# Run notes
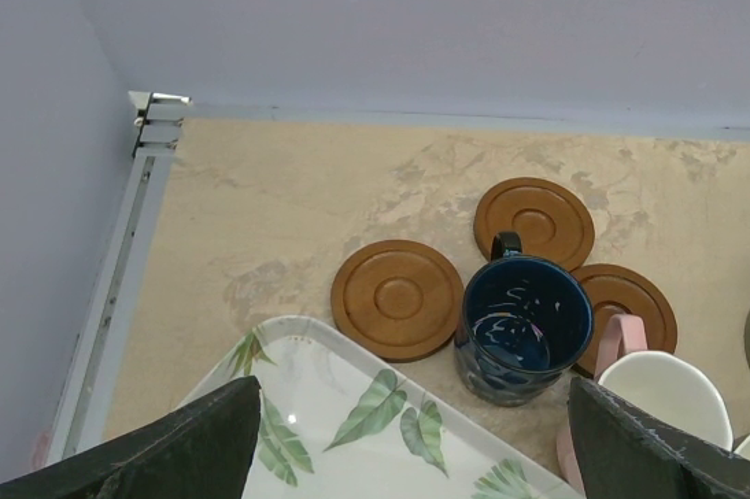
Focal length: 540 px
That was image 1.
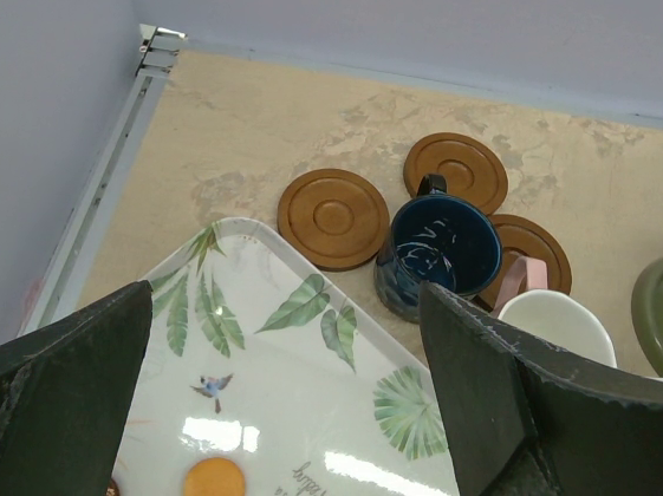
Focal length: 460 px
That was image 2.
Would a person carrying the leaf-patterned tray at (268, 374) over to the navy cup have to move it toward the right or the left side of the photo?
Right.
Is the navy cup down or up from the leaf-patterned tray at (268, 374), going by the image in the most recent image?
Up.
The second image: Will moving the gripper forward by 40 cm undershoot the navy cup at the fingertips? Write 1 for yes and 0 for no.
0
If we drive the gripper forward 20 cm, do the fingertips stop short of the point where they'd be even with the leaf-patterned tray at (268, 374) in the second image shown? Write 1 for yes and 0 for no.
0
